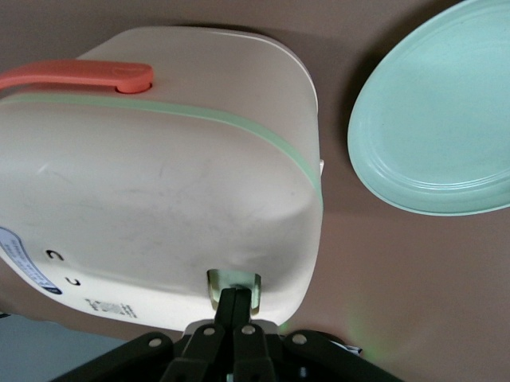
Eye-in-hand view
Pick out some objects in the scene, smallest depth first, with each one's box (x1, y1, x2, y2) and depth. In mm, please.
white plastic container: [0, 27, 323, 329]; 124 mm
light green plate: [348, 0, 510, 216]; 271 mm

